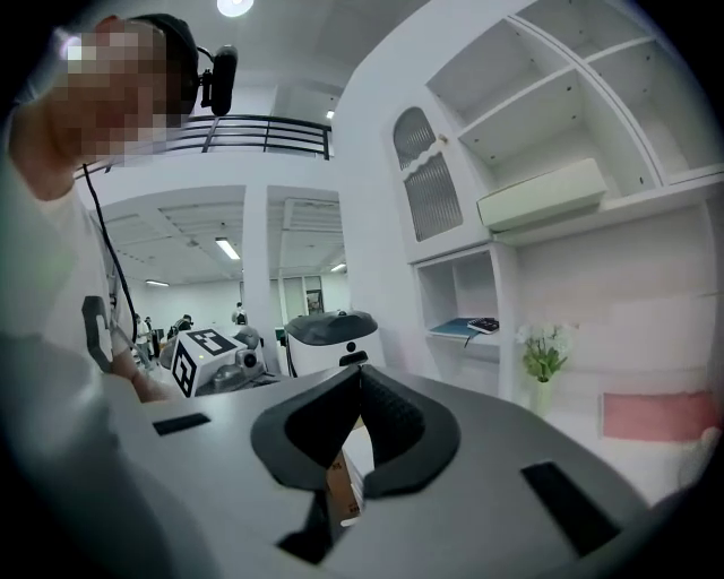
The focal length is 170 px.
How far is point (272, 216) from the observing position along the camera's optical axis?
2.218 meters

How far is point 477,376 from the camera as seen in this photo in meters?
0.587

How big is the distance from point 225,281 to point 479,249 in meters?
5.604

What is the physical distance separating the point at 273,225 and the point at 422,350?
2768 mm

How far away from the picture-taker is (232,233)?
253.3cm

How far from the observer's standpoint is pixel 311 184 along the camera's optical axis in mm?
1631

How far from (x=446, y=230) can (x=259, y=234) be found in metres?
1.507

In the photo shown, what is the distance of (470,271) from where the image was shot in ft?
2.005

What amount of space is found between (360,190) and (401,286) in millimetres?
921

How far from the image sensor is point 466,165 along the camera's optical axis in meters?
0.353

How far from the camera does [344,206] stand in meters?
1.678

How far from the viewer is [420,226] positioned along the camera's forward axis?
21.13 inches

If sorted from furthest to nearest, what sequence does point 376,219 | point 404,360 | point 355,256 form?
point 355,256
point 376,219
point 404,360

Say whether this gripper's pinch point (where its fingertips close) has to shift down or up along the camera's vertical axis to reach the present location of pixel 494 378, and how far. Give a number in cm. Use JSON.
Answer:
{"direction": "down", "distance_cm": 30.7}

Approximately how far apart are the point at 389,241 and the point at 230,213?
237.4cm

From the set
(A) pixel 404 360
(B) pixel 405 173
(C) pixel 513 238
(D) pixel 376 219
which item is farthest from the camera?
(D) pixel 376 219

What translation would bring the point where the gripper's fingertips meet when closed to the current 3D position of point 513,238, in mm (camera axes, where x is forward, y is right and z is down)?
(217, 363, -166)

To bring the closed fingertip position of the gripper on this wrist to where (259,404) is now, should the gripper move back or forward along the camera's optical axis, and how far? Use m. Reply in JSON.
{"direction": "back", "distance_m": 0.055}

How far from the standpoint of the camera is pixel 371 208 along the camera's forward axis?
1.245m

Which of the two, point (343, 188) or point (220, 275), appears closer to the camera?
point (343, 188)

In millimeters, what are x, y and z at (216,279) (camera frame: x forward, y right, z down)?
(3989, -4121, -156)

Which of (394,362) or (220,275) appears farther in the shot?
(220,275)

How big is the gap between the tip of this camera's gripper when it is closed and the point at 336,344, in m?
0.765

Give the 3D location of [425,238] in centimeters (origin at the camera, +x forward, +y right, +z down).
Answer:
(52.2, 20.2, -15.2)

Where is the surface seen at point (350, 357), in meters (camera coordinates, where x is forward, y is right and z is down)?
(0.838, -0.065, 0.371)

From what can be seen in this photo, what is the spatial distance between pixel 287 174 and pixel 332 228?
1512mm

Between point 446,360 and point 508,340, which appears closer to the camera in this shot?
point 508,340
